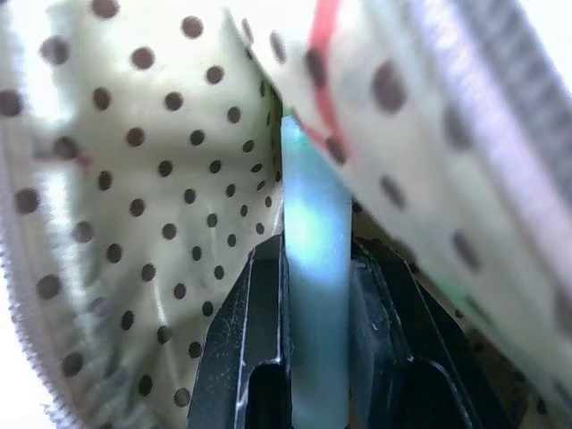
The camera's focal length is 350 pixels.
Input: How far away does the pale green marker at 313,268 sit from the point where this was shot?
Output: Roughly 7.7cm
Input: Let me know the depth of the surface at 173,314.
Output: Roughly 8.7cm
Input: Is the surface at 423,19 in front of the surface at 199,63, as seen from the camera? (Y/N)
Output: Y
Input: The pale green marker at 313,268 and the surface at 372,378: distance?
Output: Roughly 2.4cm
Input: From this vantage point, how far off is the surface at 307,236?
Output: Roughly 7.6cm
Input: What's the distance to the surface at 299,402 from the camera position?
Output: Roughly 8.3cm
